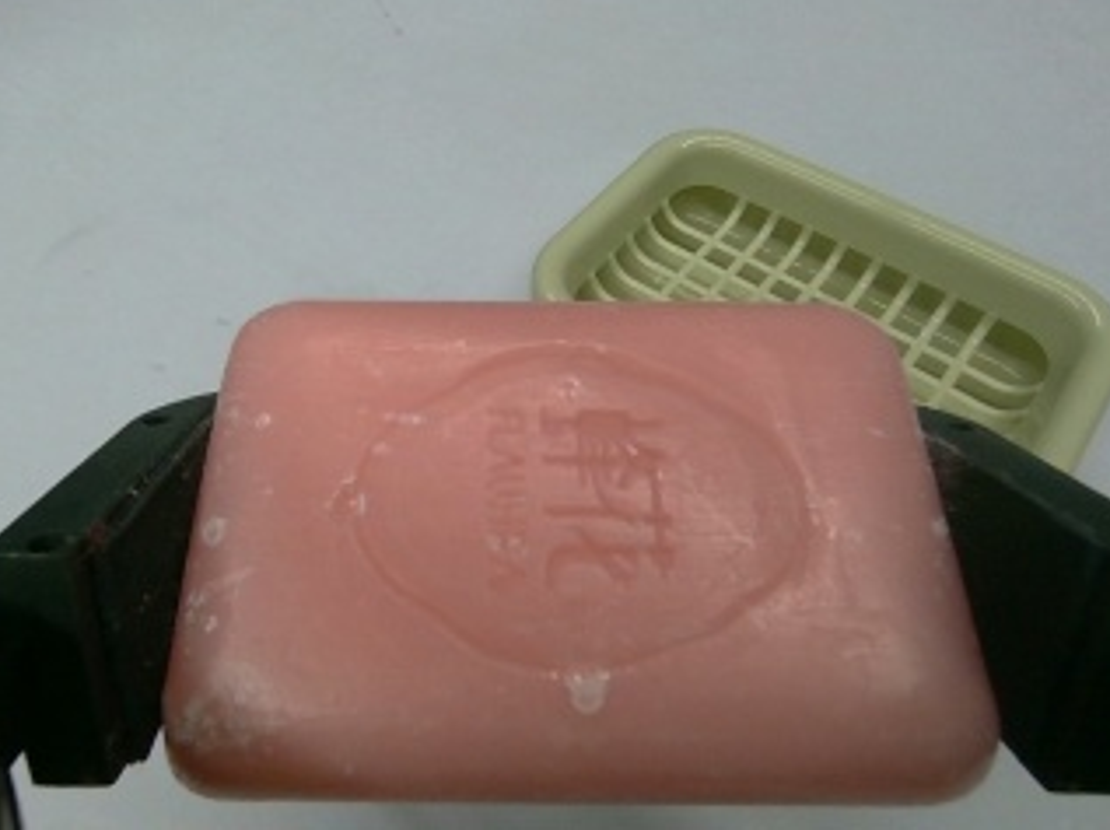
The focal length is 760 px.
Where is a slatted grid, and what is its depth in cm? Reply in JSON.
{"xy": [716, 246], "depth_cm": 21.0}
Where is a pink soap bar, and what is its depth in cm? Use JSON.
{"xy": [572, 579], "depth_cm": 6.9}
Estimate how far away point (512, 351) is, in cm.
8.0
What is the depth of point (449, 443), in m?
0.076
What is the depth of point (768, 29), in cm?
29.1
